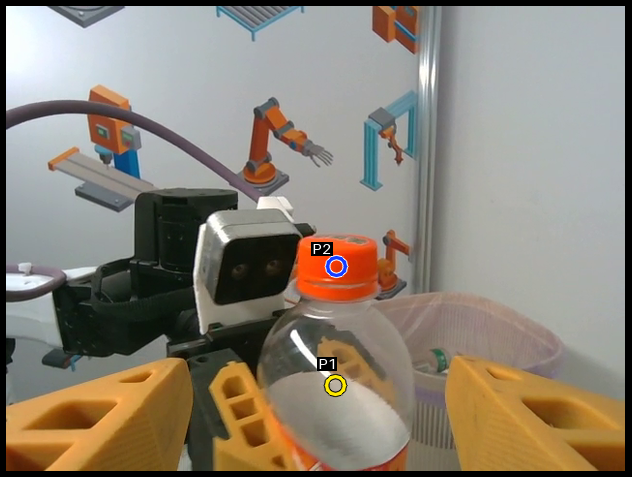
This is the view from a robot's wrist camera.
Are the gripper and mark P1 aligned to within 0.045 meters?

Yes.

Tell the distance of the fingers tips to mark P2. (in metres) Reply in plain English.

Distance from the claw tips to mark P2 is estimated at 0.044 meters.

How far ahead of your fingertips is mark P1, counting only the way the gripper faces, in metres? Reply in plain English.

Along the tool axis, mark P1 sits beyond the tool tip by 0.024 meters.

